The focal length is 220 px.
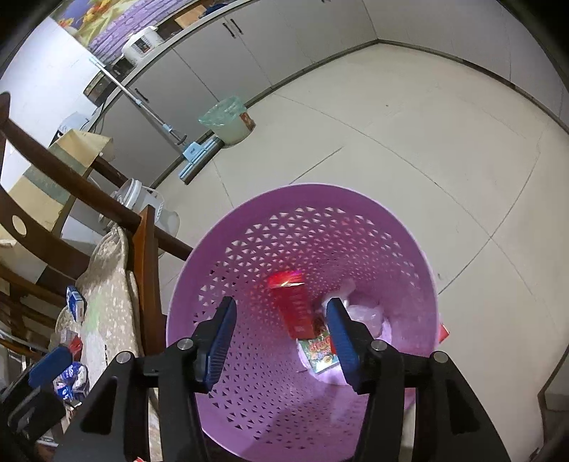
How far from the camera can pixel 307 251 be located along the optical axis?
249 mm

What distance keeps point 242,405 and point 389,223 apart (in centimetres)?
20.0

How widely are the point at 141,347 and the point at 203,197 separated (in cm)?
97.0

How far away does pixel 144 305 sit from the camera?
0.206 metres

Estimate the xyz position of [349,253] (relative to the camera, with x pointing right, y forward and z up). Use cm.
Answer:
(7.6, 23.4, -0.9)

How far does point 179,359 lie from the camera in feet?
0.214

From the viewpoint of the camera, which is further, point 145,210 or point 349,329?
point 145,210

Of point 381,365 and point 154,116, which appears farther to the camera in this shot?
point 154,116

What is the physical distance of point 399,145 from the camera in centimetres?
65.6

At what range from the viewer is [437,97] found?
66.0 centimetres

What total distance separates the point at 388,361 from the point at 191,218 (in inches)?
42.05

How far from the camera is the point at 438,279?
17.55 inches

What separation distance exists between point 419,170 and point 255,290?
65.6cm

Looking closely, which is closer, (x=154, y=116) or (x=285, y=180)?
(x=285, y=180)

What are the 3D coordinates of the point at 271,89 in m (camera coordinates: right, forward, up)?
(-0.064, 1.282, 1.120)

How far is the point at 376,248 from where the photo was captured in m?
0.187

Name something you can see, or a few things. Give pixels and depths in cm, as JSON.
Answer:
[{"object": "basket", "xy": [248, 213], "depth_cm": 20.1}, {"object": "mop", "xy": [142, 102], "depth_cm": 91.8}, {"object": "colourful wrapper", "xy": [320, 355], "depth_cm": 28.0}, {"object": "red box", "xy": [295, 309], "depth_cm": 26.6}]

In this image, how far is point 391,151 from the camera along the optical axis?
66.1cm
